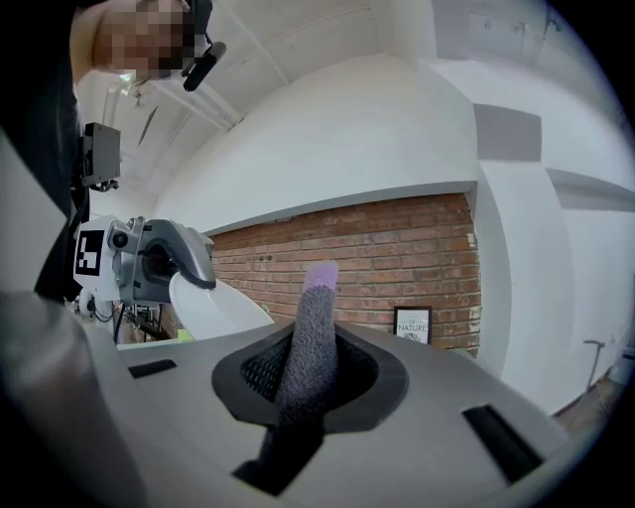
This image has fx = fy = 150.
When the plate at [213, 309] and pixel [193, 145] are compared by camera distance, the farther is pixel [193, 145].
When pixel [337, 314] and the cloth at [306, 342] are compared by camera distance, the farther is pixel [337, 314].
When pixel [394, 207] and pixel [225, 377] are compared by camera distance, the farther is pixel [394, 207].
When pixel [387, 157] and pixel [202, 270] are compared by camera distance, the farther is pixel [387, 157].
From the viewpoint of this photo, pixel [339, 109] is 74.0 cm away.
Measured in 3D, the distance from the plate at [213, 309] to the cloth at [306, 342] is 8.0 cm.
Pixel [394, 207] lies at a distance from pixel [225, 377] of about 77.0 cm.
